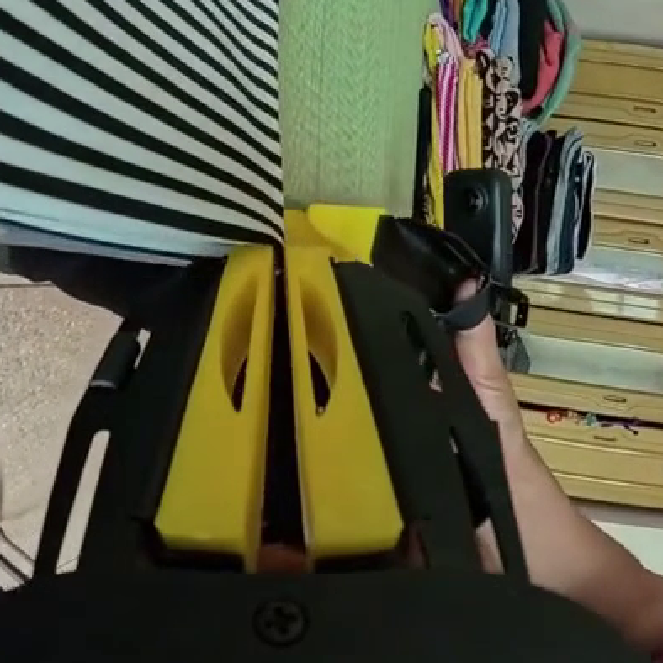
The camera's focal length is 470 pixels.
Input: Taking 3.4 metres as the threshold, is pixel [645, 487] beyond it from the camera? (Y/N)
Output: N
Input: Pixel [640, 431] is less than 0.9 metres from camera, true? (Y/N)
Output: N
Input: Give me the depth of pixel [557, 418]. (in m)
Output: 2.43 metres
Input: I'd like to know the distance between pixel [557, 418] and pixel [609, 253]. (in m)
Output: 0.92 metres
Input: Which of pixel [593, 466] or pixel [19, 389] is the shorter distance from the camera?
Output: pixel [19, 389]
Input: Estimate the true distance between pixel [645, 487] and pixel [640, 431]. (in m)
Output: 0.35 metres
Input: Pixel [19, 389] to pixel [593, 466], how far, in m?
Output: 2.68 metres
Input: How far does pixel [606, 47] lie from the point of view of this shot, in m?
Output: 2.10 metres
